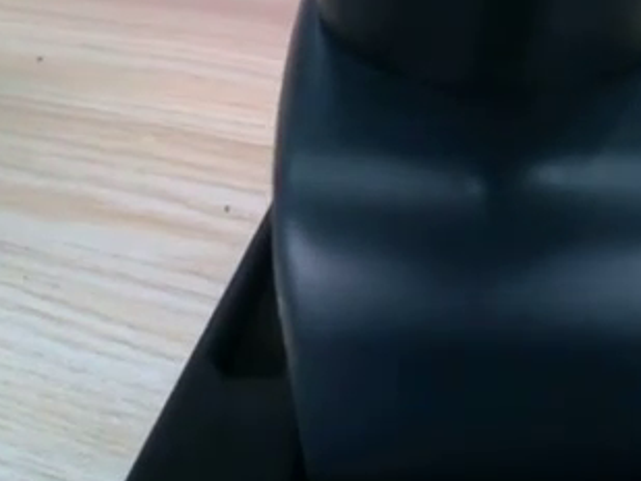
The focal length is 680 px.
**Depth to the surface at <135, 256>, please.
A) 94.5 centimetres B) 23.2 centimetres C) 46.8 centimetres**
B) 23.2 centimetres

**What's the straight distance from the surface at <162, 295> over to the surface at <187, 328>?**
1.6 centimetres

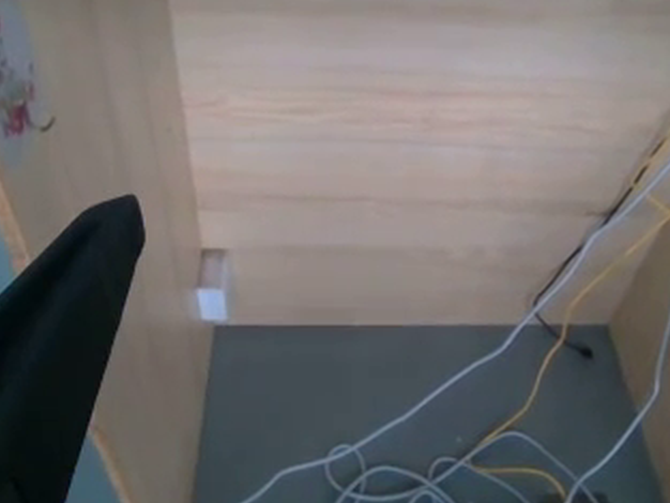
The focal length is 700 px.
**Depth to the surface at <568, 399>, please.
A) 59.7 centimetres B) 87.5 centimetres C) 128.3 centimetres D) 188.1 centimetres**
C) 128.3 centimetres

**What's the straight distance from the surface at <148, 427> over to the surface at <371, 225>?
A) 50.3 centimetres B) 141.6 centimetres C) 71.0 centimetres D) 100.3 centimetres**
A) 50.3 centimetres

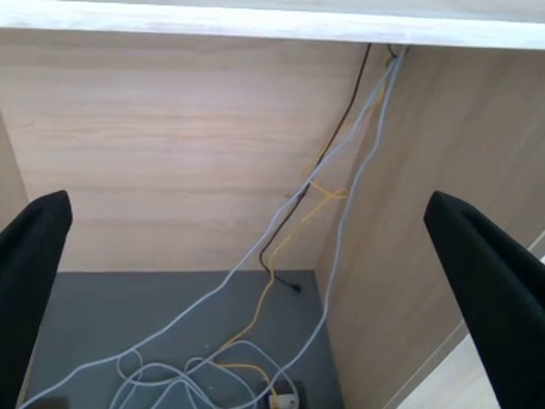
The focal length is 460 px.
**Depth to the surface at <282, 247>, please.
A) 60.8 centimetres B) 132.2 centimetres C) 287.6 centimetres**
B) 132.2 centimetres

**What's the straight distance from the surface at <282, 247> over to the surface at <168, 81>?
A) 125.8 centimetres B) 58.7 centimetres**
B) 58.7 centimetres

